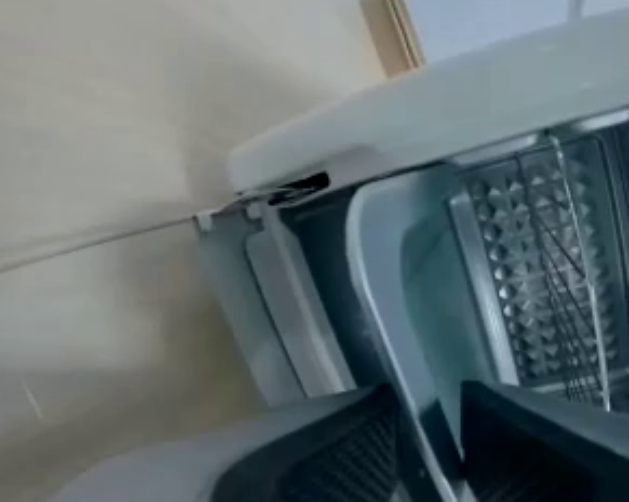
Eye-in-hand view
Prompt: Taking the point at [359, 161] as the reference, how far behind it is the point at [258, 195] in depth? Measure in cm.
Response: About 2.2 centimetres.

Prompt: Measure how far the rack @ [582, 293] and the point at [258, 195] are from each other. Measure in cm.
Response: About 34.8 centimetres.

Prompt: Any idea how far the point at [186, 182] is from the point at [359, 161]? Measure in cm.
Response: About 7.9 centimetres.

